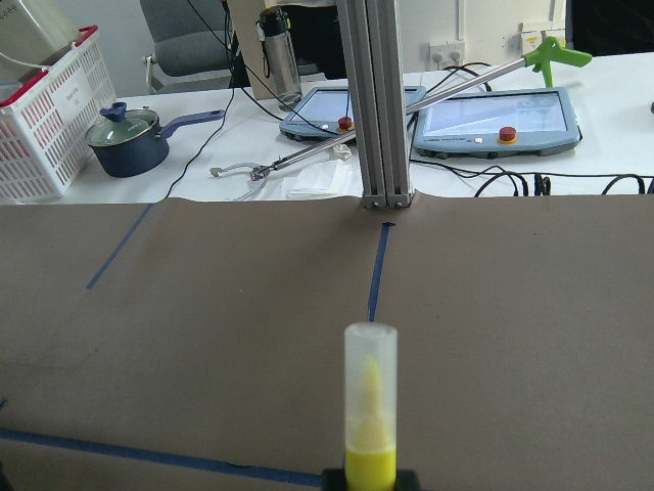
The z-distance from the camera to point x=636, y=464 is 373 mm.
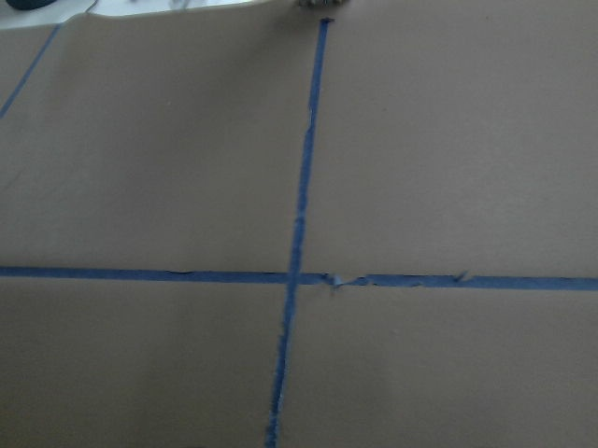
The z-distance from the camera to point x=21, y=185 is 466 mm.
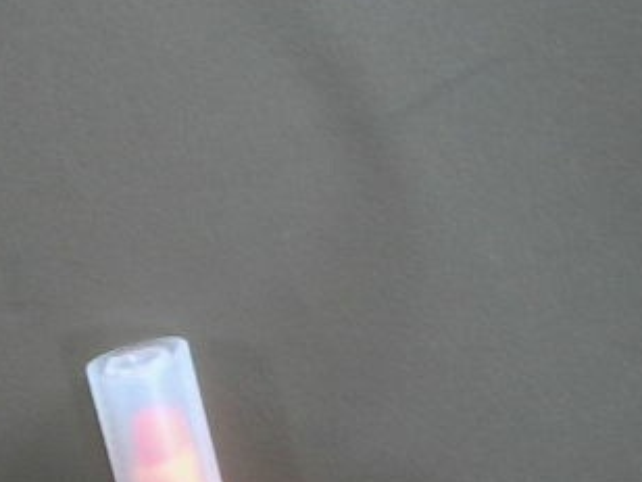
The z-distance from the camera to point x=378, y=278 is 153 mm.
